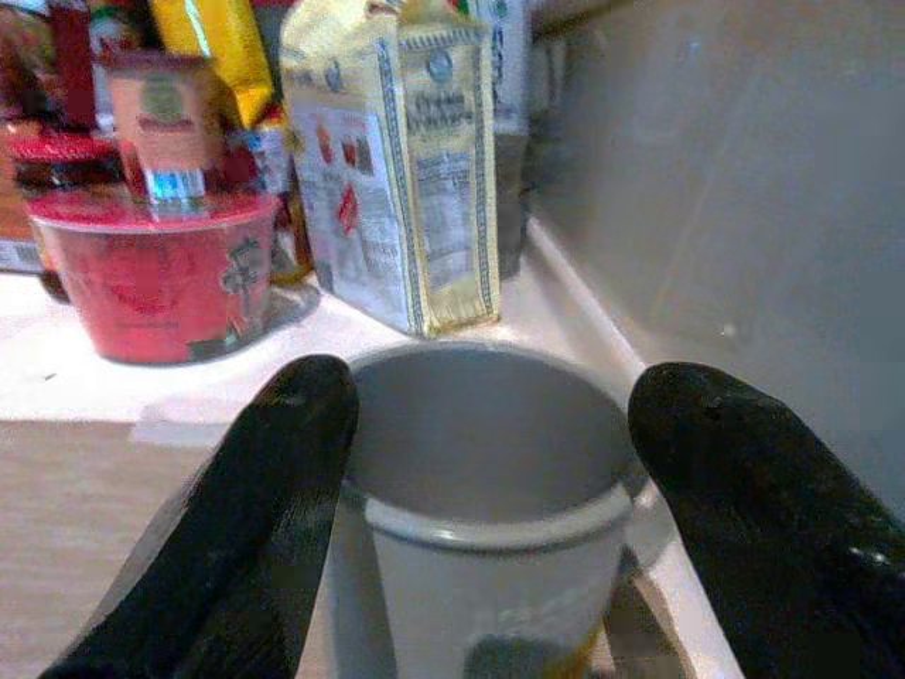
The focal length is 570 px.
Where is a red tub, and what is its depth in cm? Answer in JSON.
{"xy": [164, 289], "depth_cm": 30.2}
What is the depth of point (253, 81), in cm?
41.2
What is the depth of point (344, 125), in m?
0.334
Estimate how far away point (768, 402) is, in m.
0.078
